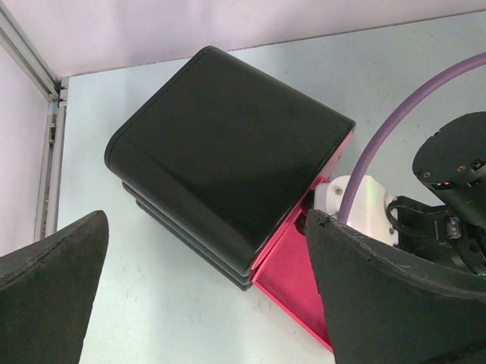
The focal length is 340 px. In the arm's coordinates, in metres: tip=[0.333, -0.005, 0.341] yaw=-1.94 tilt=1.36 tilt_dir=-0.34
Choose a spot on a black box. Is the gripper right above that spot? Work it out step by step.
Black box: at (228, 144)
Where the gripper would land: (234, 304)
Error right in the picture ≈ 0.005 m
Error up in the picture ≈ 0.132 m
Picture right, in the arm's axes = (cos(yaw), sin(yaw)) = (cos(-1.94), sin(-1.94)) = (-0.361, -0.933)
Picture up, in the arm's axes = (-sin(yaw), cos(yaw)) = (0.933, -0.361)
Move = error right × picture right + error up × picture up = 0.005 × (-0.361, -0.933) + 0.132 × (0.933, -0.361) = (0.121, -0.052) m
Goal = tip + move = (0.333, -0.005) + (0.121, -0.052) = (0.454, -0.057) m
Distance to move = √(0.121² + (-0.052)²) = 0.132 m
Lined up (within 0.02 m)? 0.132 ≥ 0.02, so no
